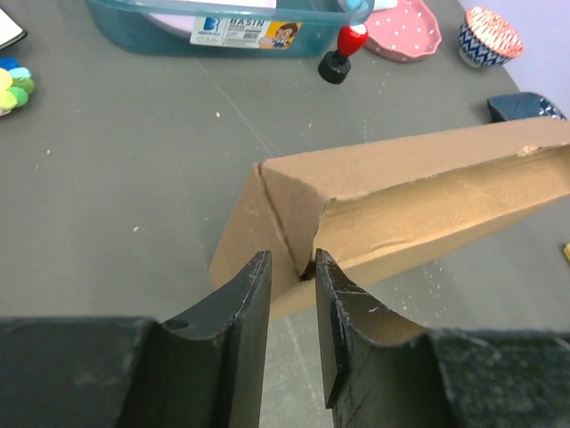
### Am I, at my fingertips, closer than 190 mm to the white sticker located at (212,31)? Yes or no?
No

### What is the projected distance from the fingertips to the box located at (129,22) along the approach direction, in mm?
~285 mm

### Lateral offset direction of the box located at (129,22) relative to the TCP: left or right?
Left

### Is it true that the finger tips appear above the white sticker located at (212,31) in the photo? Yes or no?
No

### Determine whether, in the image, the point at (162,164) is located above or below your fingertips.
Above

